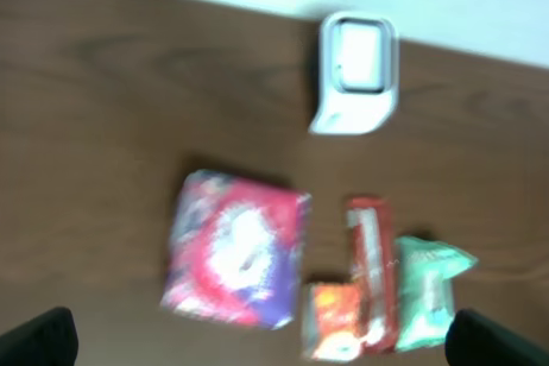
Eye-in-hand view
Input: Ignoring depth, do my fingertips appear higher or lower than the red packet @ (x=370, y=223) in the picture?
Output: lower
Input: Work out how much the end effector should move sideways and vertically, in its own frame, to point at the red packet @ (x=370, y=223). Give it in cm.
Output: 12.8 cm right; 15.8 cm down
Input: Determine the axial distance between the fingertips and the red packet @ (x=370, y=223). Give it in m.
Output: 0.319 m
